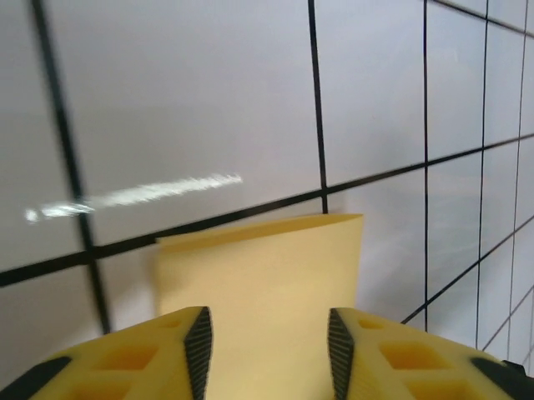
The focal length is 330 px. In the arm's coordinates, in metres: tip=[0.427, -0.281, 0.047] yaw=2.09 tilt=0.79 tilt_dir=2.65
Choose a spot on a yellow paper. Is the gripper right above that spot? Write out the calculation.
Yellow paper: pixel (269, 279)
Where the gripper would land: (215, 293)
Gap right in the picture ≈ 0.026 m
Gap up in the picture ≈ 0.000 m
Picture right, in the arm's axes = (cos(yaw), sin(yaw)) = (cos(2.09), sin(2.09)) = (-0.496, 0.868)
Picture up, in the arm's axes = (-sin(yaw), cos(yaw)) = (-0.868, -0.496)
Move = gap right * picture right + gap up * picture up = 0.026 * (-0.496, 0.868) + 0.000 * (-0.868, -0.496) = (-0.013, 0.023) m
Target = tip + move = (0.427, -0.281) + (-0.013, 0.023) = (0.414, -0.258) m
Length of the move = sqrt((-0.013)^2 + 0.023^2) = 0.026 m
Lined up (within 0.02 m)? 0.026 >= 0.02, so no
